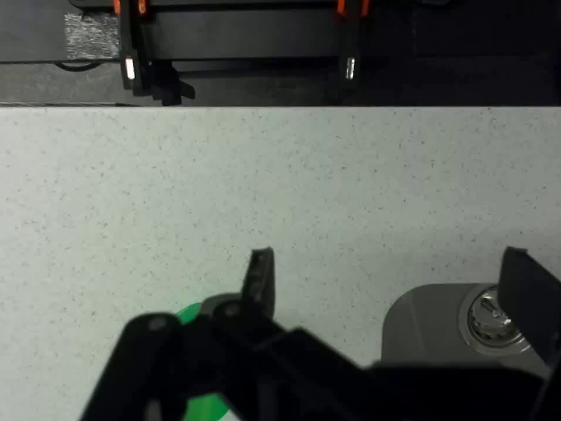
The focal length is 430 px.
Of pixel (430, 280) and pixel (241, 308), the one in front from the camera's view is pixel (241, 308).
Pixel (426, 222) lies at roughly 35.8 cm from the camera.
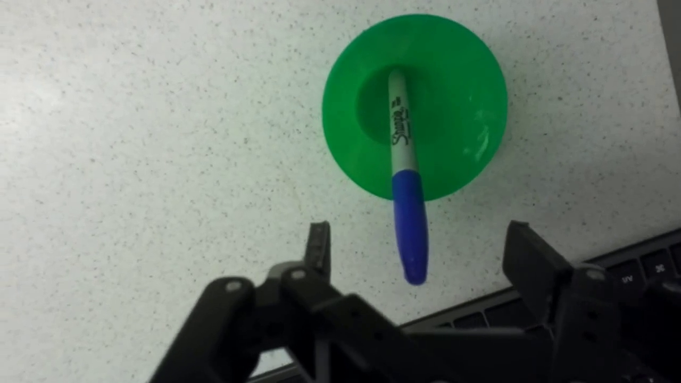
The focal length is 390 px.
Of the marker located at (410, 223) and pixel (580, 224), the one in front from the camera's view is the marker located at (410, 223).
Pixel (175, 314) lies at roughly 28.1 cm from the camera.
